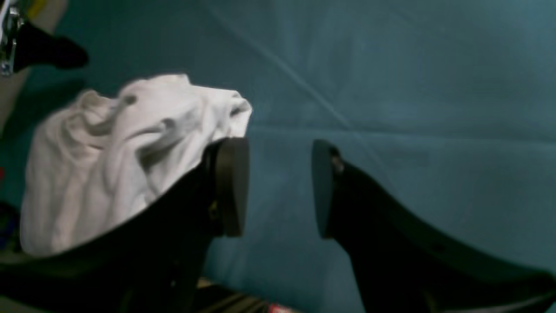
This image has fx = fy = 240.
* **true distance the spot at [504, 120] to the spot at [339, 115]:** 0.131 m
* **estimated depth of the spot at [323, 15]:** 0.265 m
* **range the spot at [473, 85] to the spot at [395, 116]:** 0.068 m
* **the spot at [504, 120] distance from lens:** 0.192 m
